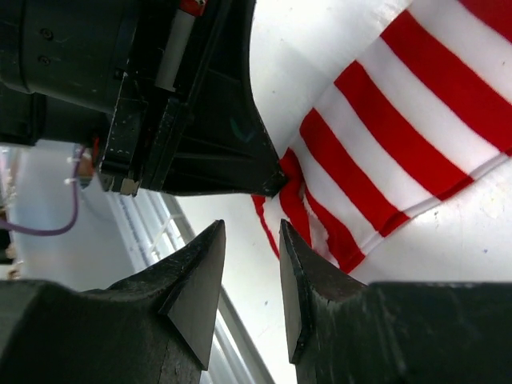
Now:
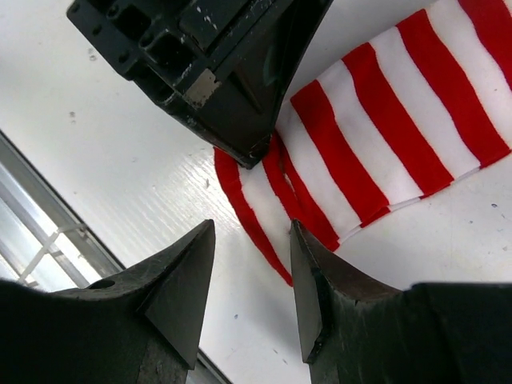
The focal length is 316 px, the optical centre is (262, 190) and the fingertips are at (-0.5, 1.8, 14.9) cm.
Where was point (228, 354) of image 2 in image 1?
[259, 332]
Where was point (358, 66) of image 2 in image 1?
[349, 85]
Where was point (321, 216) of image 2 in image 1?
[343, 230]
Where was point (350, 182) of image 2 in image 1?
[357, 192]
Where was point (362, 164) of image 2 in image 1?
[366, 173]
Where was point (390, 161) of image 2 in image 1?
[389, 166]
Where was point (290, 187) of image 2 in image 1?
[306, 208]
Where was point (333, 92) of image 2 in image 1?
[329, 114]
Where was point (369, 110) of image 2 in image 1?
[366, 122]
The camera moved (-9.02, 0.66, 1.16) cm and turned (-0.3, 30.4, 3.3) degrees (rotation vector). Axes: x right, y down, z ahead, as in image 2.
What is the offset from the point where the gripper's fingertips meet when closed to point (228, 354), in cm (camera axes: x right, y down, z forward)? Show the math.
Match in image 1: (259, 332)
Lens distortion: small
With the camera's turn undone = (259, 332) rotated by (0.3, -30.4, -3.3) degrees = (83, 357)
Parallax in x = 83 - 228 = -145 px
Pixels from centre = 83 - 262 = -179 px
Depth = (focal length × move right - pixels from centre × move ahead) / parallax = (316 × (-9.02) - (-179) × 1.16) / (-145) = (-2850.32 - (-207.64)) / (-145) = -2642.68 / (-145) = 18.2 cm
Right of the camera = (x - centre x) × depth / focal length = (228 - 262) × 18.2 / 316 = -2.0 cm
Down from the camera = (y - centre y) × depth / focal length = (354 - 190) × 18.2 / 316 = 9.4 cm
From the fingertips = (right, down, depth) - fingertips = (-2.0, 9.4, 18.2) - (-0.5, 1.8, 14.9) = (-1.5, 7.6, 3.3) cm
Would the fingertips close on that exact spot? no
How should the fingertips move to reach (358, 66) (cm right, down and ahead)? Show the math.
Match in image 1: (349, 85)
Lens distortion: small
With the camera's turn undone = (349, 85) rotated by (0.3, -30.4, -3.3) degrees = (171, 83)
Parallax in x = 171 - 358 = -187 px
Pixels from centre = 171 - 262 = -91 px
Depth = (focal length × move right - pixels from centre × move ahead) / parallax = (316 × (-9.02) - (-91) × 1.16) / (-187) = (-2850.32 - (-105.56)) / (-187) = -2744.76 / (-187) = 14.7 cm
Right of the camera = (x - centre x) × depth / focal length = (358 - 262) × 14.7 / 316 = 4.5 cm
Down from the camera = (y - centre y) × depth / focal length = (66 - 190) × 14.7 / 316 = -5.8 cm
From the fingertips = (right, down, depth) - fingertips = (4.5, -5.8, 14.7) - (-0.5, 1.8, 14.9) = (5.0, -7.6, -0.2) cm
Would the fingertips close on that exact spot? no
